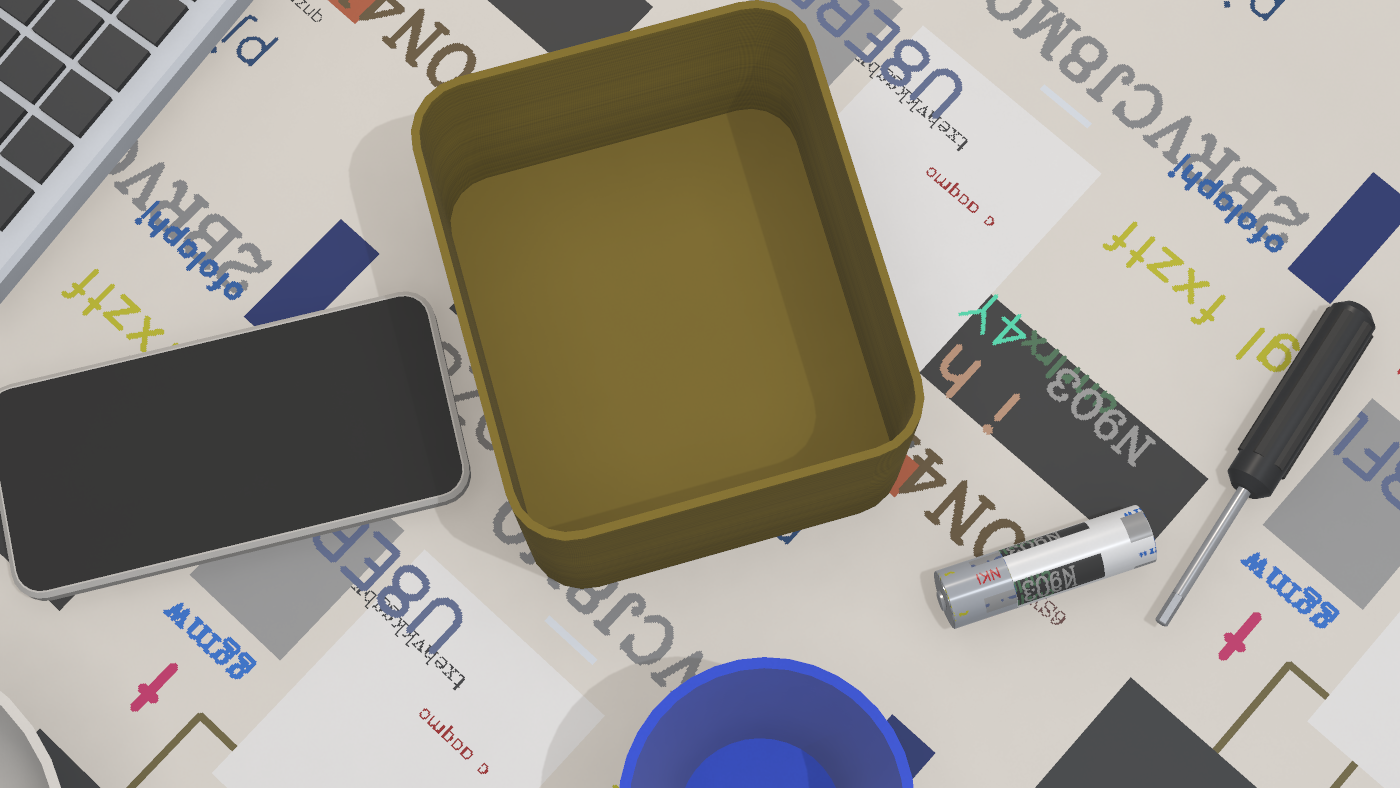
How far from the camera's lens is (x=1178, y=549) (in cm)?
70.0

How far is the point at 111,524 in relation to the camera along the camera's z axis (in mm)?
695

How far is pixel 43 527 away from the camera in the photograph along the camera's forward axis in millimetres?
695

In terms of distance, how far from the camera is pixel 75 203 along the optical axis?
721mm

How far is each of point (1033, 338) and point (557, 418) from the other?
0.151 m

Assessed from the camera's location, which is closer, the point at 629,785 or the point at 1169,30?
the point at 629,785

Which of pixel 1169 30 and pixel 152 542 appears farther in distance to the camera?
pixel 1169 30

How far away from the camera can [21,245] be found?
0.710 m

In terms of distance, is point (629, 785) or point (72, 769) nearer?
point (629, 785)

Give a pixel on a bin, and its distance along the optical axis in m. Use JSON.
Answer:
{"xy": [669, 292], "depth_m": 0.717}

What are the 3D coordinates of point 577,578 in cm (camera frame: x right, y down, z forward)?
(-3.6, 5.5, 67.8)

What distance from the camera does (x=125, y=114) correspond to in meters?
0.721

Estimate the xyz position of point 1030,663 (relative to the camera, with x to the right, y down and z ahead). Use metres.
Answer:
(0.100, 0.082, 0.692)

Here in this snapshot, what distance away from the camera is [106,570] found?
69.1 cm

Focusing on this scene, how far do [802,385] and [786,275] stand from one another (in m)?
0.036

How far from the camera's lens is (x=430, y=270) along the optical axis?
0.722 metres

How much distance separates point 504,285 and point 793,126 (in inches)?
4.10

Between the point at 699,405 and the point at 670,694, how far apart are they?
123 millimetres

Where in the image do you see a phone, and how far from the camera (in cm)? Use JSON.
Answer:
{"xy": [227, 446], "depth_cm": 70.1}
